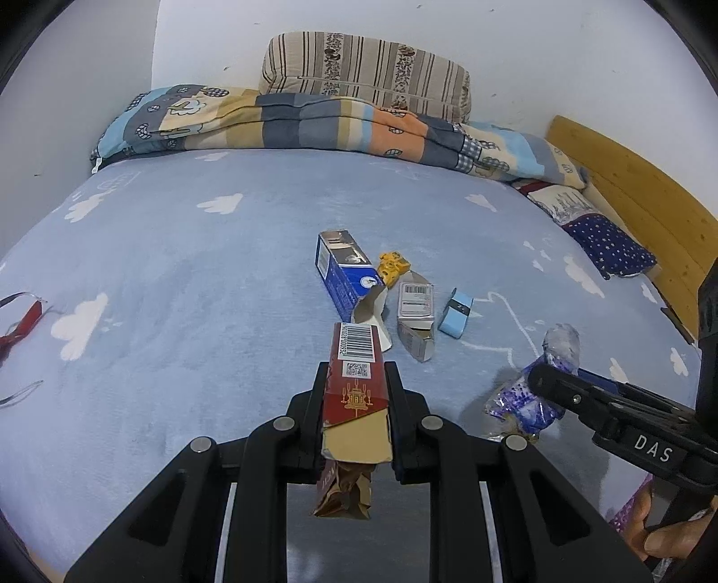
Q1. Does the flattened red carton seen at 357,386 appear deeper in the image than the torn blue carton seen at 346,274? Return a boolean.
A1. false

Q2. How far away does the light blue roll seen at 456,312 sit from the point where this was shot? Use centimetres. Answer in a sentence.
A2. The distance from the camera to the light blue roll seen at 456,312 is 27.5 cm.

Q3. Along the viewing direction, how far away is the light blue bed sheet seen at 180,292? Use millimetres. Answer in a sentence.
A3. The range from the camera to the light blue bed sheet seen at 180,292 is 247 mm.

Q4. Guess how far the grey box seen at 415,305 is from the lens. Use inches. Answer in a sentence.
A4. In camera coordinates, the grey box seen at 415,305 has a depth of 9.6 in.

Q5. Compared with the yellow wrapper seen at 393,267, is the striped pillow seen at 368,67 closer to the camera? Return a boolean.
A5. false

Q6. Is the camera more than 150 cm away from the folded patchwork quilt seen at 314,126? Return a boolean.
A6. false

